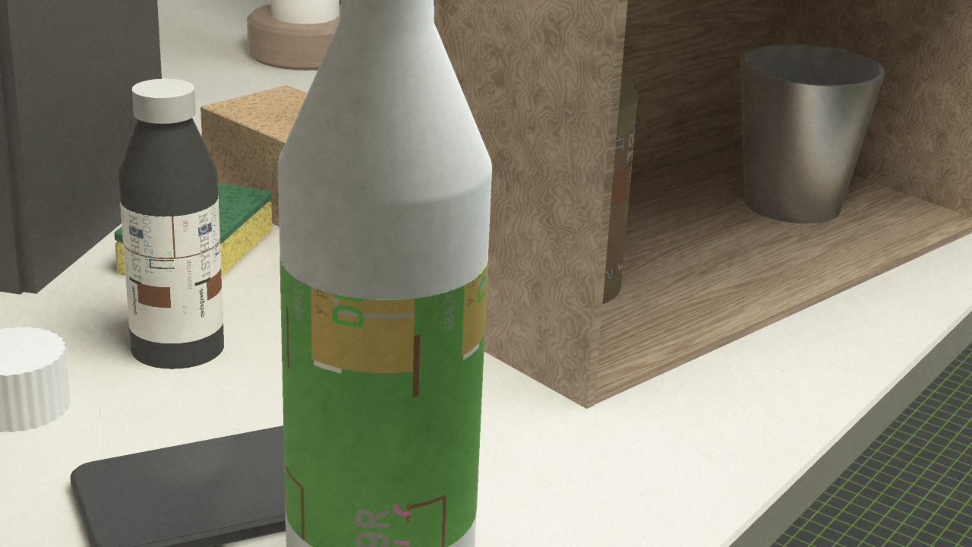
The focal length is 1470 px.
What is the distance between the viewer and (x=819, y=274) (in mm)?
882

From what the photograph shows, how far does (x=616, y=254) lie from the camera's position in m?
0.83

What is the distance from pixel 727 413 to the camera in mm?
739

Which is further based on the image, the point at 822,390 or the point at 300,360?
the point at 822,390

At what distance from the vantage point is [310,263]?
0.51 metres

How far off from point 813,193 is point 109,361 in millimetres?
454

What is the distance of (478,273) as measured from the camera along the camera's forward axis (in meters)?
0.52

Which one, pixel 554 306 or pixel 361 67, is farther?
pixel 554 306

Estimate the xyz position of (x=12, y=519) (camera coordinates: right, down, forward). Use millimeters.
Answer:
(-205, 106, 633)

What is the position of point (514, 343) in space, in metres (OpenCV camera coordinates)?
(0.015, 0.036, 0.767)

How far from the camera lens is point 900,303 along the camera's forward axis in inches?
33.97

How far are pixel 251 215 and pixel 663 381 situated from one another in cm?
27.7

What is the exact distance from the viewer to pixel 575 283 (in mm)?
719

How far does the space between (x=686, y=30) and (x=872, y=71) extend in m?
0.13

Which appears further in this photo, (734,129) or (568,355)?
(734,129)

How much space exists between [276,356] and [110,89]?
8.73 inches

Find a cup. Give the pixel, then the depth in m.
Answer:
(803, 128), 0.916 m

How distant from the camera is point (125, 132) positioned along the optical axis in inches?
35.84
